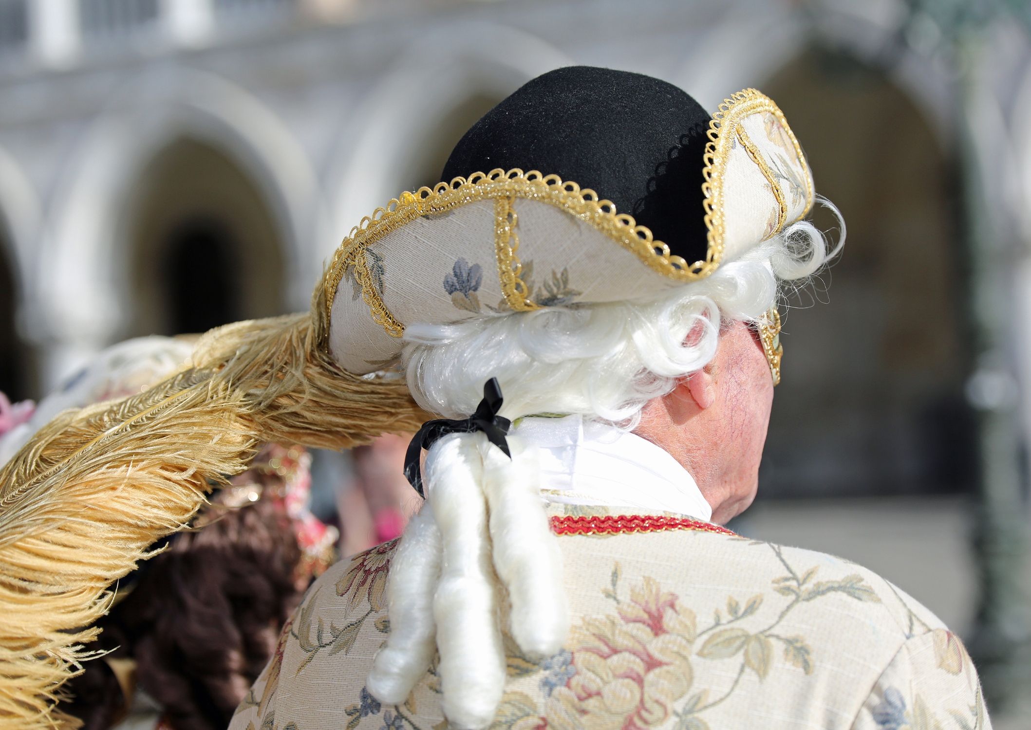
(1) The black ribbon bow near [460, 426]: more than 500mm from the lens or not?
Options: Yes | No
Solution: Yes
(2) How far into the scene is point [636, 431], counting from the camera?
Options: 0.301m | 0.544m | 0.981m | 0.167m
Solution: 0.981m
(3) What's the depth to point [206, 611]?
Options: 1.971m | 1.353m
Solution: 1.353m
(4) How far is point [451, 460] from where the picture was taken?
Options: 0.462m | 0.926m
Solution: 0.926m
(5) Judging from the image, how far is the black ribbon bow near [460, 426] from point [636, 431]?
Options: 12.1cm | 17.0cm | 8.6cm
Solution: 12.1cm
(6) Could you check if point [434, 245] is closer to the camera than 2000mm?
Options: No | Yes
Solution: Yes
